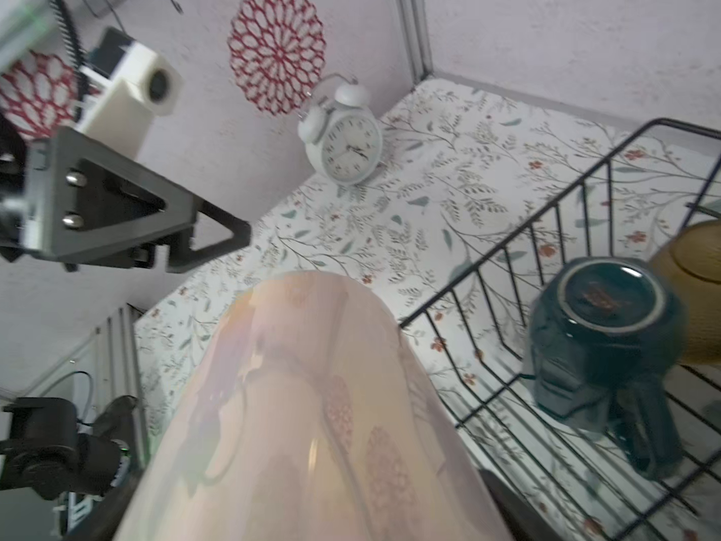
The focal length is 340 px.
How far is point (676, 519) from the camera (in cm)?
23.3
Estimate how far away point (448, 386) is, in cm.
34.5
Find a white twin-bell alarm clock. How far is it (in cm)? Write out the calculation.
Position in the image: (344, 143)
Opposite edges: (306, 151), (378, 121)
Span in pixels = √((378 − 306)² + (151 − 121)²) = 78 px
Physical span ≈ 11.3 cm
Distance from the camera = focal length × physical span / span in pixels = 340 × 11.3 / 78 = 49.3 cm
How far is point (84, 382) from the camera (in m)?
0.62
